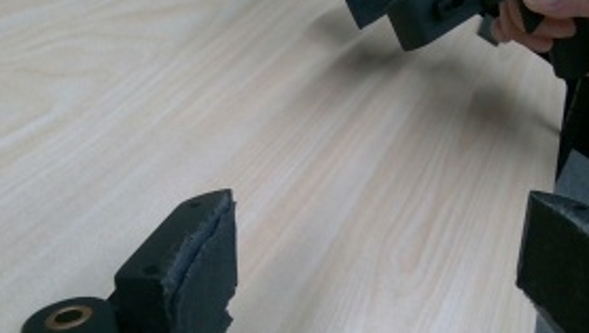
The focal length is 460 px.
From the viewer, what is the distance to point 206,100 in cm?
22.8

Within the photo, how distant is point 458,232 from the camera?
22.9 cm

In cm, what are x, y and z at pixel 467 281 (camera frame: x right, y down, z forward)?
(8.3, 5.5, 21.0)

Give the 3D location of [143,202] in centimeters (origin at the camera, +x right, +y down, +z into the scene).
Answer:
(-5.8, 1.4, 18.2)

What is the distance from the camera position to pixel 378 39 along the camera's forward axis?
32.1 cm

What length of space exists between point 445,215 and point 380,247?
0.050 m

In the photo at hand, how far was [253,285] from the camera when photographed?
175mm

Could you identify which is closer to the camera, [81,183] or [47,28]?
[81,183]

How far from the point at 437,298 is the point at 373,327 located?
0.038 m

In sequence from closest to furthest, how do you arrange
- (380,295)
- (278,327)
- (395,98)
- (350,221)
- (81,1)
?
(278,327) → (380,295) → (350,221) → (81,1) → (395,98)

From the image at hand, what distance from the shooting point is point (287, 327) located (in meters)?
0.168

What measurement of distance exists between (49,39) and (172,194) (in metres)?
0.095

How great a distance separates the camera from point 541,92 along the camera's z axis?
0.360 metres

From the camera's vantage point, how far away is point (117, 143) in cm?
19.6

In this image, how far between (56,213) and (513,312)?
19.9 centimetres

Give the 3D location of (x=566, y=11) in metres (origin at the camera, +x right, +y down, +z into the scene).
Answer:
(0.133, -0.076, 0.216)

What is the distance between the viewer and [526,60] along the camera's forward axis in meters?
0.387

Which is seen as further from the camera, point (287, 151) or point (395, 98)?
point (395, 98)

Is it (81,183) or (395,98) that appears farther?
(395,98)

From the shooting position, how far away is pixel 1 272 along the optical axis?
15.1 centimetres

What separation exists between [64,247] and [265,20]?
0.181 metres

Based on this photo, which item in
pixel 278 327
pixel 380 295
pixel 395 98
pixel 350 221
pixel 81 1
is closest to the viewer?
pixel 278 327

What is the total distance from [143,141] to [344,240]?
96 millimetres
